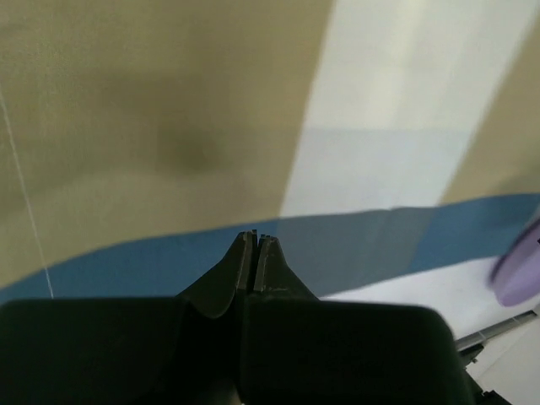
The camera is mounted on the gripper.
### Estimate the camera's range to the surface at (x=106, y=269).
~17.2 cm

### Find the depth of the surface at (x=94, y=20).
~11.1 cm

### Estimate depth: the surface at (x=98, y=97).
~12.5 cm

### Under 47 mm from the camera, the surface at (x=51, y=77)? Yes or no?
No

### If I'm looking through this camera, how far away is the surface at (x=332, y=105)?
~17.1 cm

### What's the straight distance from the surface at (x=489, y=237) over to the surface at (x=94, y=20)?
~40.2 cm

